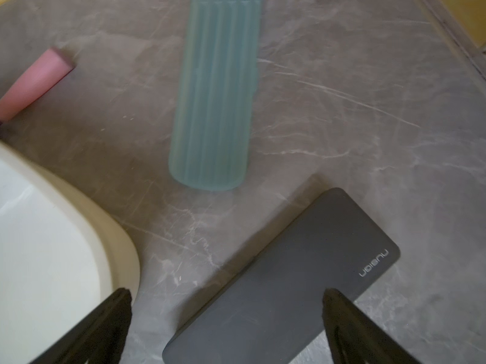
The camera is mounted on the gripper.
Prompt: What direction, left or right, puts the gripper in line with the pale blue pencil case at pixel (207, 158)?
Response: Left.

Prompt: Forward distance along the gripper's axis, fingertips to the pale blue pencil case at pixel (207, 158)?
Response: Approx. 13.7 cm.

